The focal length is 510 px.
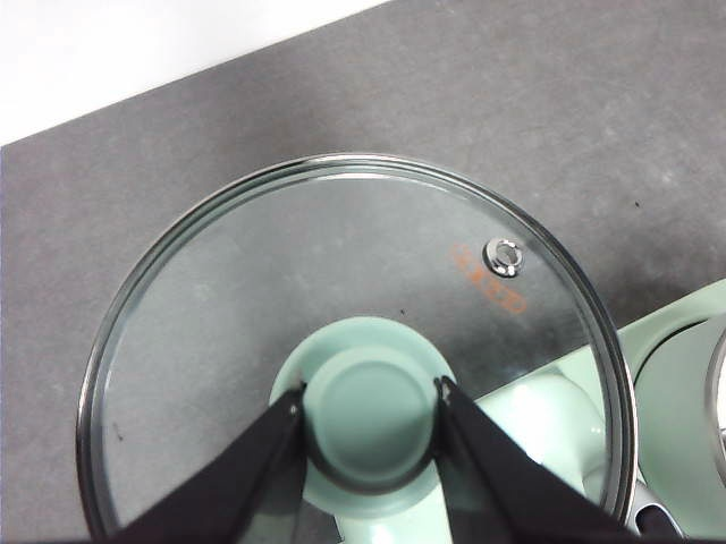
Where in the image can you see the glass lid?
(227,339)

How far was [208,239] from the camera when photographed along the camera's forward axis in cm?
15.8

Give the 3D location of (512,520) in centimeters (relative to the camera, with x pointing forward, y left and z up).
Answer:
(7.0, -1.9, -3.4)

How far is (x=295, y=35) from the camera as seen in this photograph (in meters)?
0.500

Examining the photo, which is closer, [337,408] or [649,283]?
[337,408]

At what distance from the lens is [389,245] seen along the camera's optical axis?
0.428 meters

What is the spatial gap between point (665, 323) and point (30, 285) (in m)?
0.481

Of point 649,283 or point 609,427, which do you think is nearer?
point 609,427

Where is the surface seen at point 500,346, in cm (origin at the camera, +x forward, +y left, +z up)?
(40.1, -10.0, -5.7)

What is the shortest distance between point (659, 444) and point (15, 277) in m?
0.482

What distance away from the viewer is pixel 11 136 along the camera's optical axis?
45.6cm

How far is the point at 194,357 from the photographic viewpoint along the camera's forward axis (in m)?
0.400

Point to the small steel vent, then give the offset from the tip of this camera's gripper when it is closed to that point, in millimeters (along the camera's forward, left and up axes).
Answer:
(501, 257), offset (43, -41, 34)

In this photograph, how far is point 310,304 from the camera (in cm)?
41.3

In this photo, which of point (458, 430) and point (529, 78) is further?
point (529, 78)

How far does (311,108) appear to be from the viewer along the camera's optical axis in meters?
0.474

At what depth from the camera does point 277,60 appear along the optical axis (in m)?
0.490

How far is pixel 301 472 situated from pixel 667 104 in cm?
50.5
